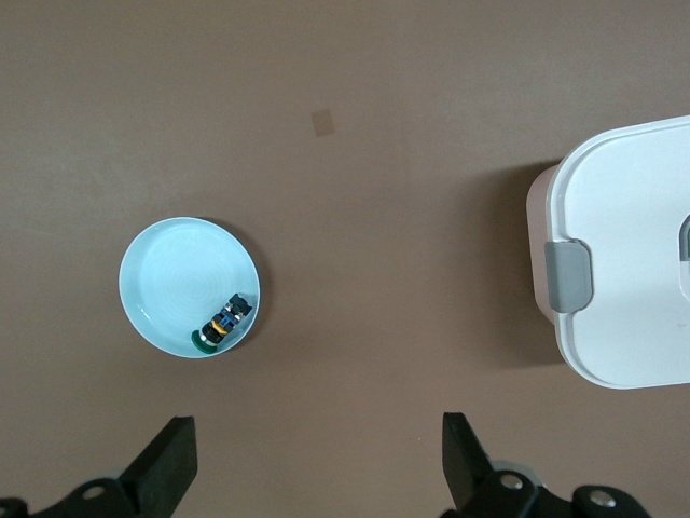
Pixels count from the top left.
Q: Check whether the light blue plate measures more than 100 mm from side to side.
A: yes
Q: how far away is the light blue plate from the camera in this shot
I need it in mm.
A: 542 mm
